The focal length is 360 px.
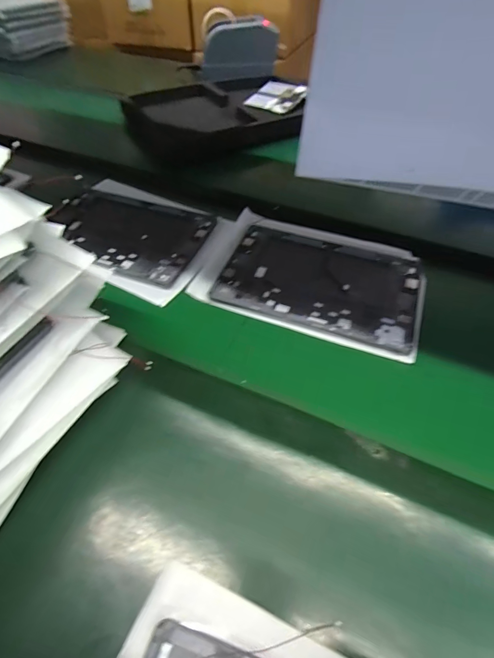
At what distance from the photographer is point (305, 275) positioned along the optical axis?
49.5 cm

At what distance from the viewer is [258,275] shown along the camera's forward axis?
491mm

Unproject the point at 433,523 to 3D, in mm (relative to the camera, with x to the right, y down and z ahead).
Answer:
(155, 162, 295)

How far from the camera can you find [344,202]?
105.2 cm

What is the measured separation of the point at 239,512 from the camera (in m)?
0.306

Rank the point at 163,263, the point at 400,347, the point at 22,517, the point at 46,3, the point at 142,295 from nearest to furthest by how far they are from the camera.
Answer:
the point at 22,517, the point at 400,347, the point at 142,295, the point at 163,263, the point at 46,3

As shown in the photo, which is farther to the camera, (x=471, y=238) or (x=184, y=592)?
(x=471, y=238)

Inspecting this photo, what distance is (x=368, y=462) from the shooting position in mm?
322

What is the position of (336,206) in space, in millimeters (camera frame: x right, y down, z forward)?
(267, -364, 1060)

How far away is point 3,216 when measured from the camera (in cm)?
25.2

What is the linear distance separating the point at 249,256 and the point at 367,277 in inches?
6.59

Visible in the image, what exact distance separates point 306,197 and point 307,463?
865 millimetres

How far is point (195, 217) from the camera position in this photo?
0.567 metres

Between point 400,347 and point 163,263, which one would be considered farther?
point 163,263

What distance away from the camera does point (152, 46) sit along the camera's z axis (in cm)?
129.4

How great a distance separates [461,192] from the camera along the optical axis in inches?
16.26

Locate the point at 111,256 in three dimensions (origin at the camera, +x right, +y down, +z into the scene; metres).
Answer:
(-0.197, -0.105, 0.517)

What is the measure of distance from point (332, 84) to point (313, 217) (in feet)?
1.908

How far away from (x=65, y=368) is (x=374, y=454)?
0.291 m

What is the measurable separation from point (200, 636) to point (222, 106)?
0.926 m

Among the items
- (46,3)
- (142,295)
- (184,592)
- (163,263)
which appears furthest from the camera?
(46,3)

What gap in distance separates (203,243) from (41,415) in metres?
0.319

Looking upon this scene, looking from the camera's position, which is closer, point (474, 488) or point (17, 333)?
point (17, 333)
